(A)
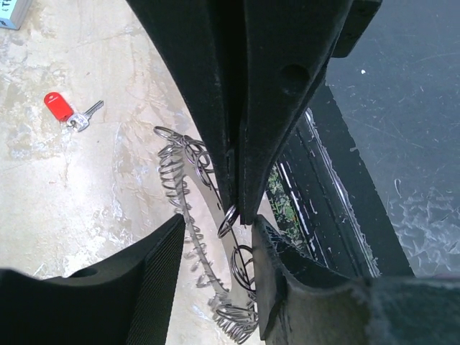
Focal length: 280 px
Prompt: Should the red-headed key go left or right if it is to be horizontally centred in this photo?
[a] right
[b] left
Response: [a] right

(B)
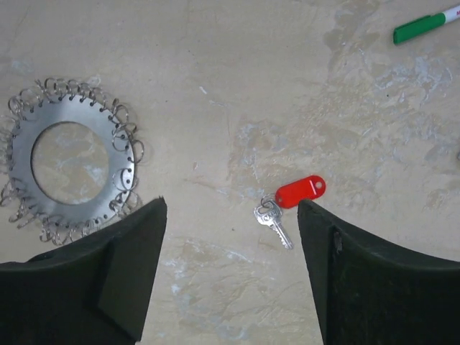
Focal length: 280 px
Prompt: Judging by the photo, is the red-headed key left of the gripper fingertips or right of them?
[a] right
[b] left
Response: [a] right

